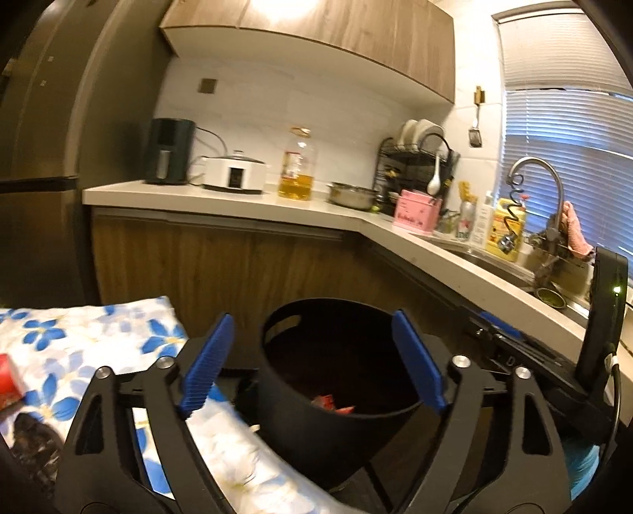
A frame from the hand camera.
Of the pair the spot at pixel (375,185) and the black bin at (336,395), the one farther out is the spot at pixel (375,185).
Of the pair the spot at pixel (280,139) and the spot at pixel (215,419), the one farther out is the spot at pixel (280,139).
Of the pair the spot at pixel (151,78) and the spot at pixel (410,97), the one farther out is the spot at pixel (410,97).
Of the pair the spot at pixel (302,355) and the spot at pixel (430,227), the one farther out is the spot at pixel (430,227).
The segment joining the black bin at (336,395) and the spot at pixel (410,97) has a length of 147.1 centimeters.
